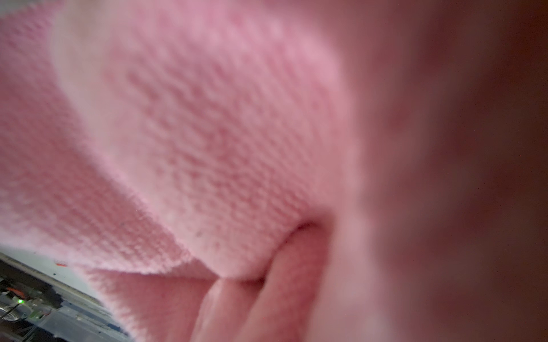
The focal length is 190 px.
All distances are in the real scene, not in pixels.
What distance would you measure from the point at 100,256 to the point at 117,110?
40 mm

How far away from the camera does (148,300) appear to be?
6.5cm

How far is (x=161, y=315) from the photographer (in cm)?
6.5

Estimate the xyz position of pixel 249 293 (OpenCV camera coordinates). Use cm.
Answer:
(-0.8, 3.9, 6.4)

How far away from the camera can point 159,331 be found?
6.5 centimetres

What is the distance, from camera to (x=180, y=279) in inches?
2.69

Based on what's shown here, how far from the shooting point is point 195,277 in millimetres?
68

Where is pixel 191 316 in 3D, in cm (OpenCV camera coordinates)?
(-2.9, 4.7, 6.6)

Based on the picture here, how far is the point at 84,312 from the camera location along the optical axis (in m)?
0.274

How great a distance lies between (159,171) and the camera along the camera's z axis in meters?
0.056

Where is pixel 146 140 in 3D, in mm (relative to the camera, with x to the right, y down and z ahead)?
(-37, -8, 55)

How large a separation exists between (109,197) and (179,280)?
1.37 inches

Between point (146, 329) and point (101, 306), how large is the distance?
0.278 m

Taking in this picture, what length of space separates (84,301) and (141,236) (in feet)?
1.044

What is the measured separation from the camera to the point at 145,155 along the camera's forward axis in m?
0.055

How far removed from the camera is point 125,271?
0.062 metres

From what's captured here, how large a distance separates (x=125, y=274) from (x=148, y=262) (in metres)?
0.011
